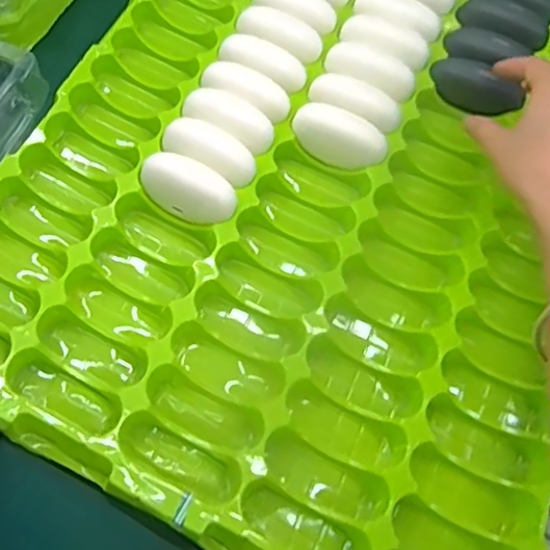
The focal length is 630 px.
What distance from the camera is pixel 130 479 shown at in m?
0.34

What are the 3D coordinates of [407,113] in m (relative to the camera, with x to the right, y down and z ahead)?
(0.095, -0.122, 0.483)

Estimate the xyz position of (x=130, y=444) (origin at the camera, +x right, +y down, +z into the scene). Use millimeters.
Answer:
(-87, 100, 370)

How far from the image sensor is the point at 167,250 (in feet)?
1.40

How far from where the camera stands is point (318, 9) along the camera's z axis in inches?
19.25

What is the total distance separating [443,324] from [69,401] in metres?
0.24

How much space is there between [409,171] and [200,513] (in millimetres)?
289

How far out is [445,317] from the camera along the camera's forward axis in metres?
0.42

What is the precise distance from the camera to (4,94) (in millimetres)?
408

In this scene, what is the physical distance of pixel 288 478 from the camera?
0.39 m

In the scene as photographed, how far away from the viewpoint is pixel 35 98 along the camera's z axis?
430 millimetres

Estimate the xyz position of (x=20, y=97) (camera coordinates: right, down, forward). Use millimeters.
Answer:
(-184, -128, 420)

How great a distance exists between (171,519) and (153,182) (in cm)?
21.1

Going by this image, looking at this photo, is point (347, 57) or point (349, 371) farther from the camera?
point (347, 57)

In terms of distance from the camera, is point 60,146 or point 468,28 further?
point 468,28

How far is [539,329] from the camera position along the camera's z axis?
35.0 cm

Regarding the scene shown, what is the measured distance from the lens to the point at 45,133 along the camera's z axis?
417mm

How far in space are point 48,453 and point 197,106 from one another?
25.3cm

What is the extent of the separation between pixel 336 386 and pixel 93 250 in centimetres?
17.8

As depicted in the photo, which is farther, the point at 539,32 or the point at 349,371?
the point at 539,32

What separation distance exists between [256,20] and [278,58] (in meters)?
0.05
